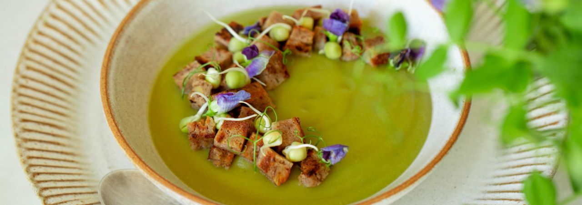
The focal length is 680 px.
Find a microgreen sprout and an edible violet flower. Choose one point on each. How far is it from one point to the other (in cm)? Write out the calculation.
Microgreen sprout: at (224, 26), depth: about 36.4 cm
Edible violet flower: at (226, 102), depth: about 31.2 cm
Gap in the image plane: about 4.1 cm
Depth gap = 36.4 - 31.2 = 5.2 cm
Distance = sqrt(gap in the image plane^2 + depth gap^2) = sqrt(4.1^2 + 5.2^2) = 6.6 cm
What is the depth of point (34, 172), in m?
0.302
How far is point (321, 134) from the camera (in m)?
0.322
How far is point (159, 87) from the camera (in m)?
0.346
